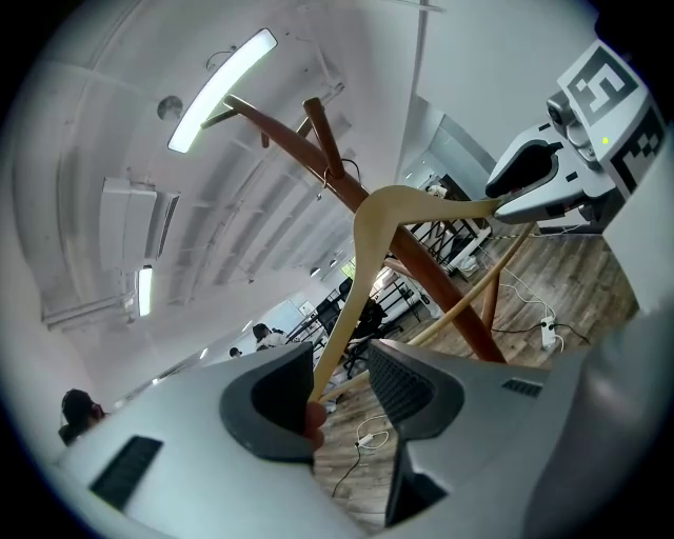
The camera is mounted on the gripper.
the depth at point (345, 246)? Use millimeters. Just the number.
5324
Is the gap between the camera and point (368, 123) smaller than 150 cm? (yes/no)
no
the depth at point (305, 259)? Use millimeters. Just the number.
5159
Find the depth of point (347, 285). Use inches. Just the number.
106.5
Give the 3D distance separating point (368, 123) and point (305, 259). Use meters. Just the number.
4.066
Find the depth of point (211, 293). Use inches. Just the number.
144.6
